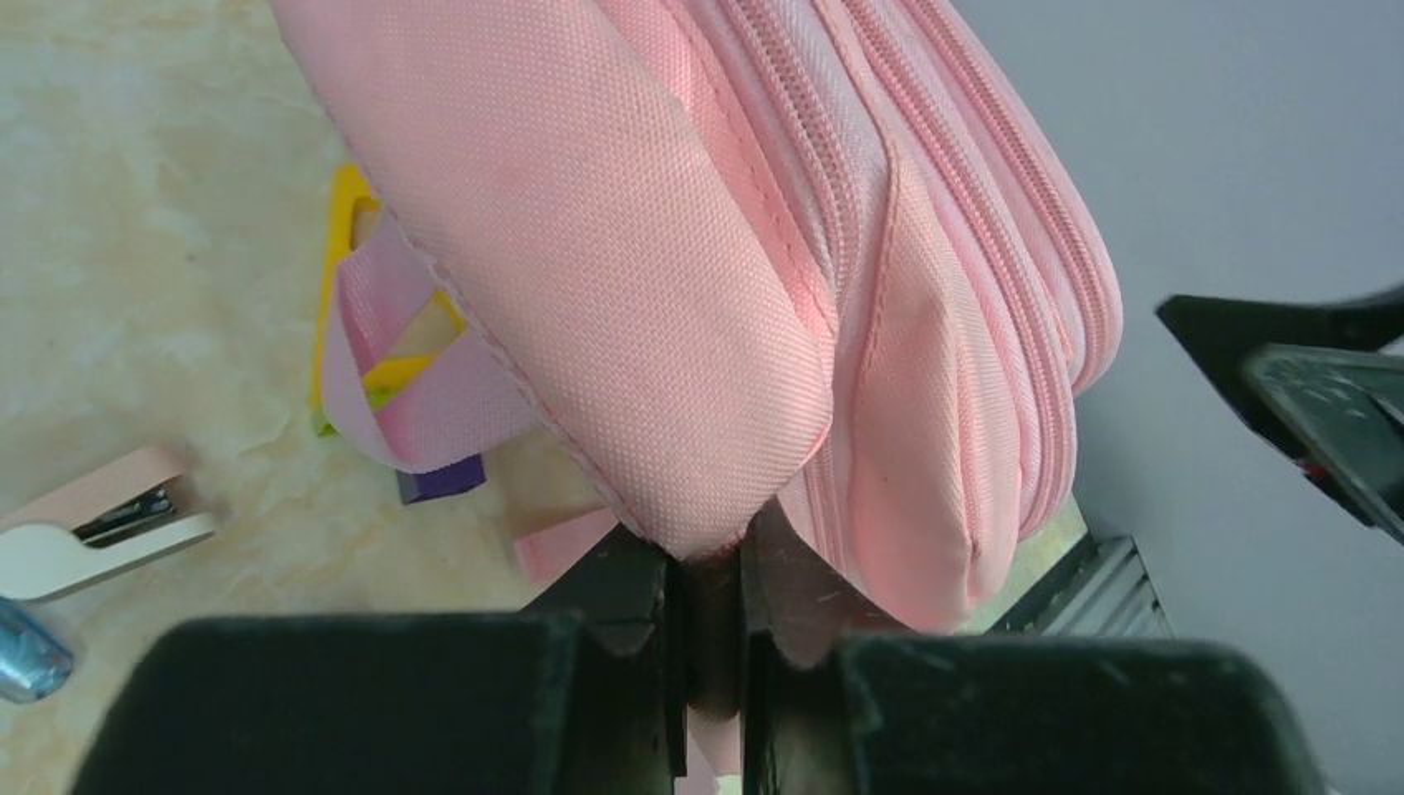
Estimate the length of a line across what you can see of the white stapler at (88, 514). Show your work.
True span ≈ 3.8 cm
Endpoints: (74, 481), (114, 573)
Span in pixels = √((114 − 74)² + (573 − 481)²) = 100 px
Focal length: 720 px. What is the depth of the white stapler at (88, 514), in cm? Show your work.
Depth = focal length × true span ÷ span in pixels = 720 × 3.8 ÷ 100 = 27.4 cm
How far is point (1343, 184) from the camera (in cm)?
56.5
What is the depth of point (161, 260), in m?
0.315
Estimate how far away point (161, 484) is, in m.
0.279
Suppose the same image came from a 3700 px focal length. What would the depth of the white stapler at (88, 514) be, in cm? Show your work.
Depth = focal length × true span ÷ span in pixels = 3700 × 3.8 ÷ 100 = 140.6 cm
